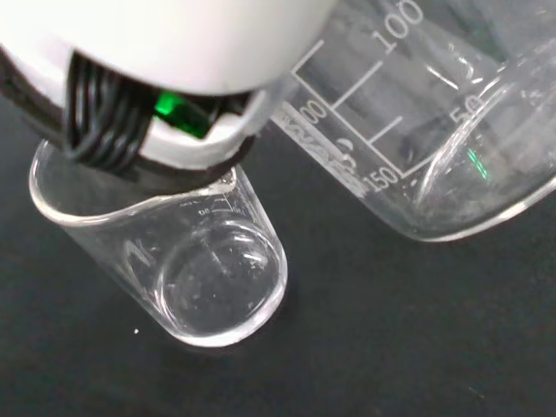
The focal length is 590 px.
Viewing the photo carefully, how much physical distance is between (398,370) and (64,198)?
14.0cm

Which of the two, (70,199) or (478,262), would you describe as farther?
(478,262)

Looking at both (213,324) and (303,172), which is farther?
(303,172)

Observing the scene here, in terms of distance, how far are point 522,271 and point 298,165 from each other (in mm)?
121

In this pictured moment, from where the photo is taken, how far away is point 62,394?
0.864 feet

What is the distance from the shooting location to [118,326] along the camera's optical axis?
0.277 m

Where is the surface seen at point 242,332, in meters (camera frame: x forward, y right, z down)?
(0.252, -0.015, 0.053)

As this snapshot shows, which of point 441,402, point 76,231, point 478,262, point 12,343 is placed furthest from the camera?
point 12,343

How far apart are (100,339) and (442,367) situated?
153 millimetres

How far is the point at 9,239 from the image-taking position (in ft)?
1.094

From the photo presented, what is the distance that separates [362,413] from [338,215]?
0.094 m

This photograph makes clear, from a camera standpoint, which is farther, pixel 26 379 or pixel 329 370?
pixel 26 379

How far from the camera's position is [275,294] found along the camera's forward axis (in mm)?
258

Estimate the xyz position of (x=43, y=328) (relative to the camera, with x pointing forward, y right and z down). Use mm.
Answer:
(289, -113, 58)

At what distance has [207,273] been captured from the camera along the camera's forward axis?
26.9 cm

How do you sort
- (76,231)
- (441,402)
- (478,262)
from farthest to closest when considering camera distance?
(478,262), (441,402), (76,231)

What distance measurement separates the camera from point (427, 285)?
247 mm

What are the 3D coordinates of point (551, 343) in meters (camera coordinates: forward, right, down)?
(0.219, 0.101, 0.050)

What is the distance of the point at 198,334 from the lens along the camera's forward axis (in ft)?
0.830

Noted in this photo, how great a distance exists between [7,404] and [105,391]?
0.048m

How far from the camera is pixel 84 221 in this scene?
0.190 m

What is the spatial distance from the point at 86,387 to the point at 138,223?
99 millimetres

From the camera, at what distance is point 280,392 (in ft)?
0.775
